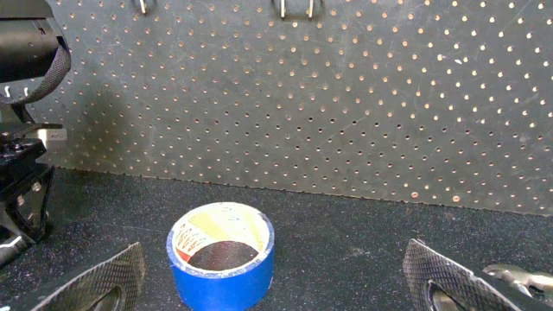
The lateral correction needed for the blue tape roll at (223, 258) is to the left.
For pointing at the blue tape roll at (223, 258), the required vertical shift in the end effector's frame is down.
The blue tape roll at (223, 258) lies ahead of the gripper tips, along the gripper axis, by 121 millimetres.
